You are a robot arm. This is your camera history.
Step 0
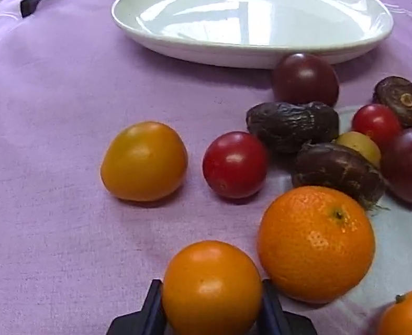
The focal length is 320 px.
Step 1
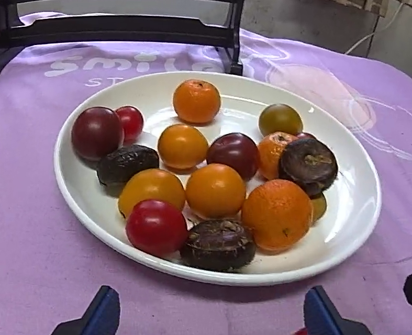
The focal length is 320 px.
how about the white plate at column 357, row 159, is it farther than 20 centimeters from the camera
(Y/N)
Y.

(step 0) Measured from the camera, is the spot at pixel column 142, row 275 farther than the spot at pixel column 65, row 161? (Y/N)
N.

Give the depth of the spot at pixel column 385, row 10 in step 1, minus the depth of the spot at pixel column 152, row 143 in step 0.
71.1 centimeters.

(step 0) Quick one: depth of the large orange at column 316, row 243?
9.8 centimeters.

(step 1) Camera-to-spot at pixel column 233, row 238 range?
16.5 centimeters.

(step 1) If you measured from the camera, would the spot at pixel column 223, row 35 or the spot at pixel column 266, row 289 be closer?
The spot at pixel column 266, row 289.

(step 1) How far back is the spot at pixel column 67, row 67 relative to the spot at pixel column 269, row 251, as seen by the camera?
18.8 centimeters.

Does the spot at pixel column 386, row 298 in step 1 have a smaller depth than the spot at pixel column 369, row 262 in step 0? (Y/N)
N.

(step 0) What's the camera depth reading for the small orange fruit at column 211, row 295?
9.3 centimeters.

